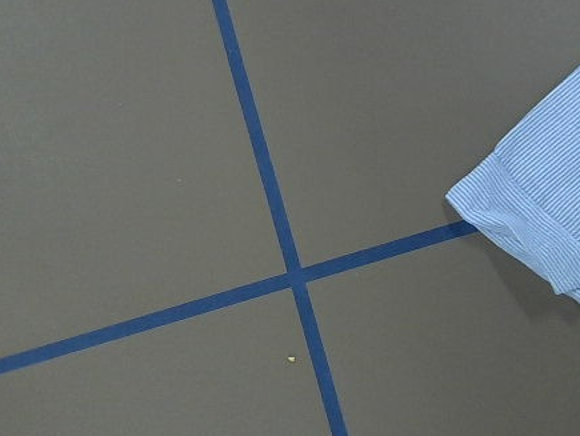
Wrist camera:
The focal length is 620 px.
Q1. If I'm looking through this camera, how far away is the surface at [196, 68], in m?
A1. 0.44

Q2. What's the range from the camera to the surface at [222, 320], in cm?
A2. 42

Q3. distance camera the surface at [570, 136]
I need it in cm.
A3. 40

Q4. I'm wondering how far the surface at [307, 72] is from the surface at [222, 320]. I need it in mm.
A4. 179

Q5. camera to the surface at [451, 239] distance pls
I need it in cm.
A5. 41

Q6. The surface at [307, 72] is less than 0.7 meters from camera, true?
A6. yep

